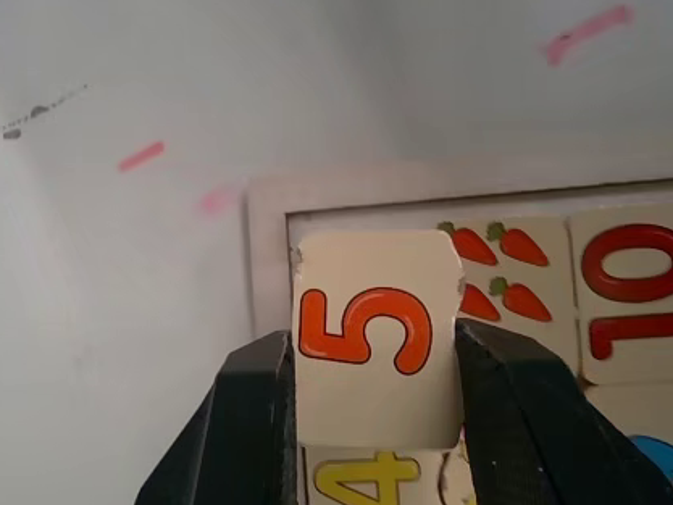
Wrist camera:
Please tell me the depth of the point at [28, 449] as seen from the camera. Tell me briefly.
5.7 inches.
How much distance separates the camera from the point at [63, 154]? Tell me briefly.
Close to 6.0 inches.
What's the z-distance of the point at [573, 44] from the camera? Tell me briefly.
I'd say 5.7 inches.
Camera-to-point at [657, 13] range? Tell me briefly.
Maybe 5.6 inches.
